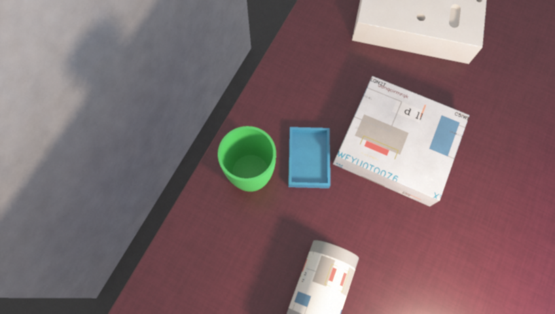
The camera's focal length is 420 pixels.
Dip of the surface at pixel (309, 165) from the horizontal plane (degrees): 0 degrees
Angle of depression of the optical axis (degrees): 71 degrees
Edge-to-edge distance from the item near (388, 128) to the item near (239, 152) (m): 0.085 m
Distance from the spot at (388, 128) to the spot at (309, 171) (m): 0.124 m
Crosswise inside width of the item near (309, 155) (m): 0.050 m
